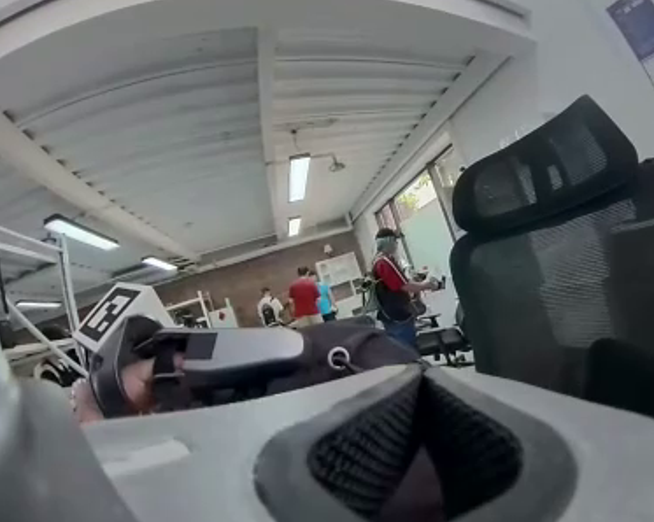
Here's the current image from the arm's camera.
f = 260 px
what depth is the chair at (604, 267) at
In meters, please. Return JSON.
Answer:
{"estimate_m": 0.25}
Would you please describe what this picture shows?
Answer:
A robot or hand-held gripper is in the foreground of a workshop-like room with a black mesh-backed seat on the right, several people in the background and lights on a white ceiling.
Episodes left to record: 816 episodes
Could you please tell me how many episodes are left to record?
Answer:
There are 816 episodes left to record.
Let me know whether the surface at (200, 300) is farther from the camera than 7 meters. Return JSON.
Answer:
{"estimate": false}
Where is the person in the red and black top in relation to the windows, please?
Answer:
The person is standing next to the windows.
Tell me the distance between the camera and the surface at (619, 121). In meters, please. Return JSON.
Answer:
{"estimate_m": 0.86}
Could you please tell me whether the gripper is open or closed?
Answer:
It looks closed.
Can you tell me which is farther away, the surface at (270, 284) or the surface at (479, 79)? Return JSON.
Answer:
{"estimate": "surface at (270, 284)"}
